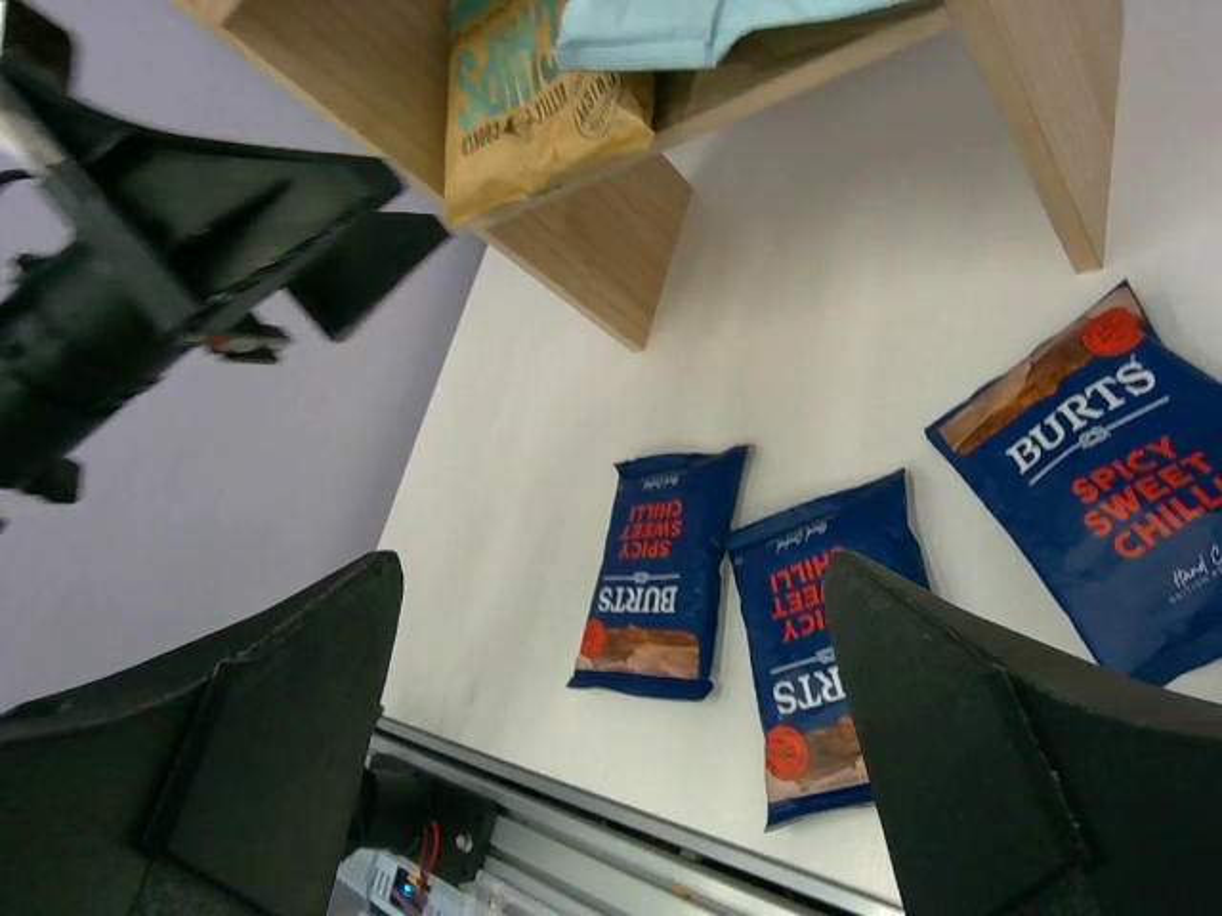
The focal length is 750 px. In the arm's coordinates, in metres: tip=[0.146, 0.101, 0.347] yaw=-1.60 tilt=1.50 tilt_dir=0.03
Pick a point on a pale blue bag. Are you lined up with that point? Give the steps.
Pale blue bag: at (604, 33)
Going straight down, the gripper lands at: (1079, 800)
Gap right in the picture ~ -0.036 m
Gap up in the picture ~ 0.326 m
Picture right, in the arm's axes = (cos(yaw), sin(yaw)) = (cos(-1.60), sin(-1.60)) = (-0.029, -1.000)
Picture up, in the arm's axes = (-sin(yaw), cos(yaw)) = (1.000, -0.029)
Move = gap right * picture right + gap up * picture up = -0.036 * (-0.029, -1.000) + 0.326 * (1.000, -0.029) = (0.327, 0.027) m
Target = tip + move = (0.146, 0.101) + (0.327, 0.027) = (0.473, 0.128) m
Length of the move = sqrt(0.327**2 + 0.027**2) = 0.328 m
Lined up (within 0.02 m)? 0.328 >= 0.02, so no
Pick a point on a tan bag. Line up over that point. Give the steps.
Tan bag: at (527, 124)
Going straight down, the gripper lands at: (1079, 800)
Gap right in the picture ~ -0.131 m
Gap up in the picture ~ 0.387 m
Picture right, in the arm's axes = (cos(yaw), sin(yaw)) = (cos(-1.60), sin(-1.60)) = (-0.029, -1.000)
Picture up, in the arm's axes = (-sin(yaw), cos(yaw)) = (1.000, -0.029)
Move = gap right * picture right + gap up * picture up = -0.131 * (-0.029, -1.000) + 0.387 * (1.000, -0.029) = (0.391, 0.120) m
Target = tip + move = (0.146, 0.101) + (0.391, 0.120) = (0.537, 0.221) m
Length of the move = sqrt(0.391**2 + 0.120**2) = 0.409 m
Lined up before moving (within 0.02 m)? 0.409 >= 0.02, so no
